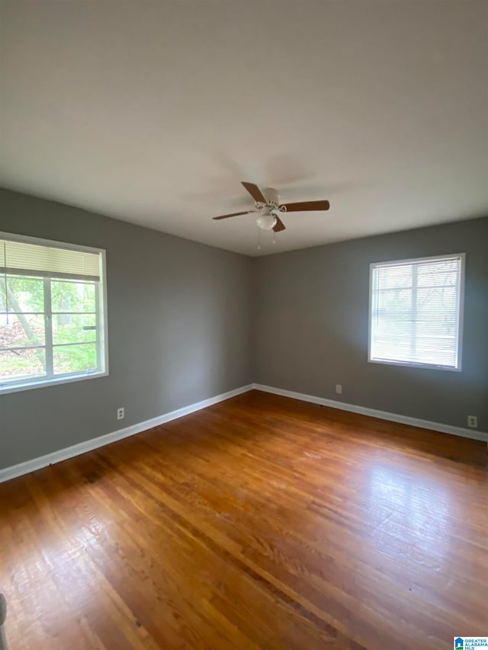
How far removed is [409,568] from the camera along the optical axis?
1.56m

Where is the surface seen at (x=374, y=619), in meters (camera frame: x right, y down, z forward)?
(0.63, 1.44, 1.30)

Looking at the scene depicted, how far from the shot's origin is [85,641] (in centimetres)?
121

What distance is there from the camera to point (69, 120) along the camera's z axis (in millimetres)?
1505

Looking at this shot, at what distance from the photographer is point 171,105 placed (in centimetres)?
140

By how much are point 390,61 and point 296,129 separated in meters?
0.53

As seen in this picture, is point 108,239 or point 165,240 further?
point 165,240

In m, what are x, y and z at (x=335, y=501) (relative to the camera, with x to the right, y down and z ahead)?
(0.73, 1.41, 2.13)

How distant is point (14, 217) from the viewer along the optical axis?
2379 mm

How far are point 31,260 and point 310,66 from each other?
8.81 ft

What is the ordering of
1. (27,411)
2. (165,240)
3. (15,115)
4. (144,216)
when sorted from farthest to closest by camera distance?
(165,240), (144,216), (27,411), (15,115)

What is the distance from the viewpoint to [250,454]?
2.85m

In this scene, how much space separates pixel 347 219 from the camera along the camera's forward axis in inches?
122

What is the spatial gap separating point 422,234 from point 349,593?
3656mm

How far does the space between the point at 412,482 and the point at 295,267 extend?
329cm

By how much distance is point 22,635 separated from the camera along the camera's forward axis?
1237mm

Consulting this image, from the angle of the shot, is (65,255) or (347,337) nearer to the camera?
(65,255)

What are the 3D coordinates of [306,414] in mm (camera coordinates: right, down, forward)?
(913, 1322, 3920)

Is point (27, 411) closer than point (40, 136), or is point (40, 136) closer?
point (40, 136)

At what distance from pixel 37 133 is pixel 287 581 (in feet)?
9.85

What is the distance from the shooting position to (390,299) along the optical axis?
3.66m

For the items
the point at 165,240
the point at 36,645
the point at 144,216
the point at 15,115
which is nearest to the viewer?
the point at 36,645

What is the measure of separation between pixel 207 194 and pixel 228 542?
8.95 feet
